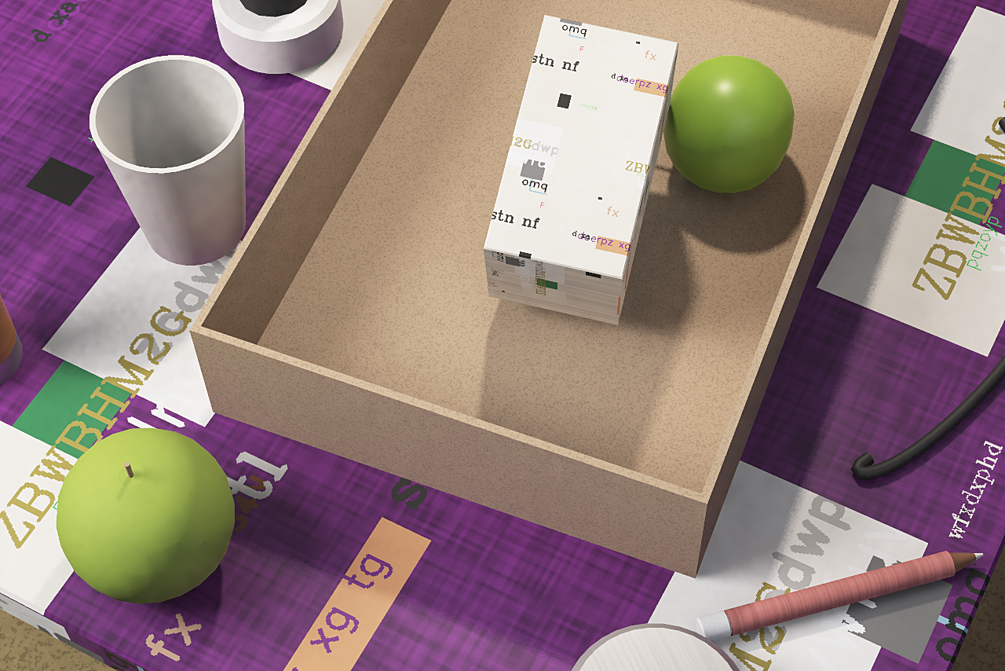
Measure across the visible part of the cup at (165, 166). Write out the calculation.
True span ≈ 7.2 cm
Edge pixels: (121, 191), (243, 125)
Span in the image = √((243 - 121)² + (191 - 125)²) = 139 px
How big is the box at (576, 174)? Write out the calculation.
True span ≈ 14.4 cm
Edge pixels: (545, 308), (611, 29)
Span in the image = √((611 - 545)² + (308 - 29)²) = 287 px
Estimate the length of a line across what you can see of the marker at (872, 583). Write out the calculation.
True span ≈ 14.4 cm
Edge pixels: (697, 631), (982, 554)
Span in the image = √((982 - 697)² + (631 - 554)²) = 295 px
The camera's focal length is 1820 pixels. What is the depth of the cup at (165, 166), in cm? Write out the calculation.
Distance from the camera = focal length × true span / span in the image = 1820 × 7.2 / 139 = 94.3 cm
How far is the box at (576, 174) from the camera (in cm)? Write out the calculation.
Distance from the camera = focal length × true span / span in the image = 1820 × 14.4 / 287 = 91.3 cm
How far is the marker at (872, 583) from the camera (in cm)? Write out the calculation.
Distance from the camera = focal length × true span / span in the image = 1820 × 14.4 / 295 = 88.8 cm
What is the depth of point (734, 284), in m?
0.967
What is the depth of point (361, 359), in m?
0.945
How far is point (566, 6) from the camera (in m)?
1.082
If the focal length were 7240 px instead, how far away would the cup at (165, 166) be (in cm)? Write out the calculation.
Distance from the camera = focal length × true span / span in the image = 7240 × 7.2 / 139 = 375.0 cm
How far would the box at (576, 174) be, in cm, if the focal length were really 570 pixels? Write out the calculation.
Distance from the camera = focal length × true span / span in the image = 570 × 14.4 / 287 = 28.6 cm
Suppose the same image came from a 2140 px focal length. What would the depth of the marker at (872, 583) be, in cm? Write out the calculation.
Distance from the camera = focal length × true span / span in the image = 2140 × 14.4 / 295 = 104.5 cm
